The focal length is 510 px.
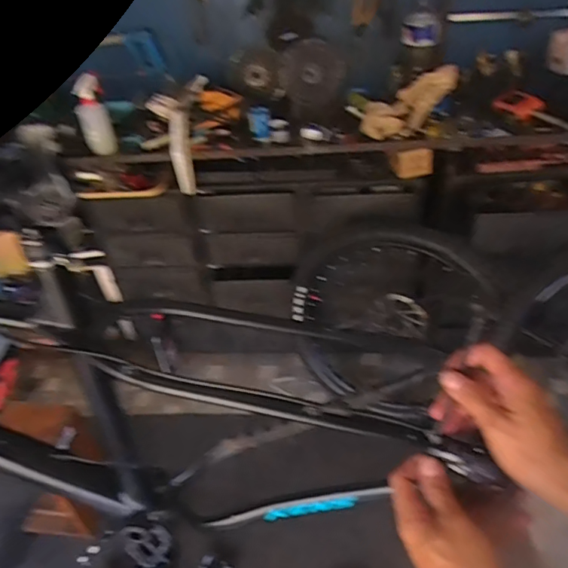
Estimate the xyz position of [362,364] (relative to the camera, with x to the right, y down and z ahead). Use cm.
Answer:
(26.8, 27.6, 172.1)

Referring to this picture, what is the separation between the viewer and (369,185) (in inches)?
60.58

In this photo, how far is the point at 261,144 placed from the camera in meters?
1.470

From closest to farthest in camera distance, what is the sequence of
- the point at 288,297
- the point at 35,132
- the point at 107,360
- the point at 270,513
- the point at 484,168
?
the point at 35,132
the point at 107,360
the point at 270,513
the point at 484,168
the point at 288,297

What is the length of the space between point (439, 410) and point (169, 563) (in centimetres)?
122.2

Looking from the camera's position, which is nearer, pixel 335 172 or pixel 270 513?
pixel 270 513

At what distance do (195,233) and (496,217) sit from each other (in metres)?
0.923

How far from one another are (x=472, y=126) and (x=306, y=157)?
1.518 feet

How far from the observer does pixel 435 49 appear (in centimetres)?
146.9

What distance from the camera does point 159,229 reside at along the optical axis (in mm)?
1676

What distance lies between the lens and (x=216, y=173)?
5.055 ft

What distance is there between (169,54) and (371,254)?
0.919 metres

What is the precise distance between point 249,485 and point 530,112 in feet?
4.853

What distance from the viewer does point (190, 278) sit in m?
1.787

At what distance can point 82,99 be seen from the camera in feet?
4.715

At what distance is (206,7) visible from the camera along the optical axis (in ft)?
4.997

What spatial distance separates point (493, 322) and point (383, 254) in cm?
38.6

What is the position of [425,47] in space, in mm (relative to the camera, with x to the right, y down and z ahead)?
(412, -689, 1476)

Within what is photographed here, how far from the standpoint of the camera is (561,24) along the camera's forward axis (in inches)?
56.65

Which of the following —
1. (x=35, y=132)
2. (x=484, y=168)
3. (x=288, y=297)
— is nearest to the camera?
(x=35, y=132)

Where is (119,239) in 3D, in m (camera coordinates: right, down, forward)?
(-0.540, -0.145, 1.659)

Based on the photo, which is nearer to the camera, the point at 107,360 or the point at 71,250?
the point at 107,360
